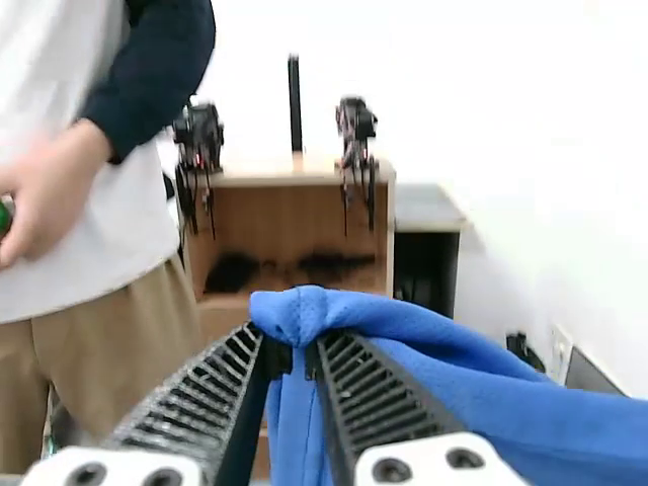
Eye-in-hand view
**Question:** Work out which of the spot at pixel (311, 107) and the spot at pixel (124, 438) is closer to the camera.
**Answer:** the spot at pixel (124, 438)

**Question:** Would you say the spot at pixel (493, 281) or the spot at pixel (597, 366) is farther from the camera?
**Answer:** the spot at pixel (493, 281)

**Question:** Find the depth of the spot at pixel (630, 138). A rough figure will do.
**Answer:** around 95 centimetres

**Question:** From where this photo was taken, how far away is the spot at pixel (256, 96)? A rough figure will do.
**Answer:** around 139 centimetres

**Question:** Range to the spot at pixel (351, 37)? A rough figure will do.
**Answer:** around 130 centimetres

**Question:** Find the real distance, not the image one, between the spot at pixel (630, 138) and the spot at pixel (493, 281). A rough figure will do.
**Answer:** around 57 centimetres

